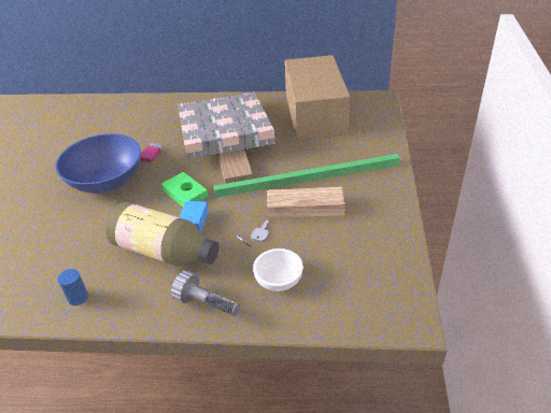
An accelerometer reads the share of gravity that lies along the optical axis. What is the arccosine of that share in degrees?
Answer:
48
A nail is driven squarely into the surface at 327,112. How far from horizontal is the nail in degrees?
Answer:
0
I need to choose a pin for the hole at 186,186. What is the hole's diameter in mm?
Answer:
21
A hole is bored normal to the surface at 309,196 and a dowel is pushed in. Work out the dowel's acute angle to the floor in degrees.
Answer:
90
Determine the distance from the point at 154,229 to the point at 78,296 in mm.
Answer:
123
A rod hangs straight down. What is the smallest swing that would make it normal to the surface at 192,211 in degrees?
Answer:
0
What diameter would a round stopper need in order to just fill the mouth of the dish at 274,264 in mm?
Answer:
56
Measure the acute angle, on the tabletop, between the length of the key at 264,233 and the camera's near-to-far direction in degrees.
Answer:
24
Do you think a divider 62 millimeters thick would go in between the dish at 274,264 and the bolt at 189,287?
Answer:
no
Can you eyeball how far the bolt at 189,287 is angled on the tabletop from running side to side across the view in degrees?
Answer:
31
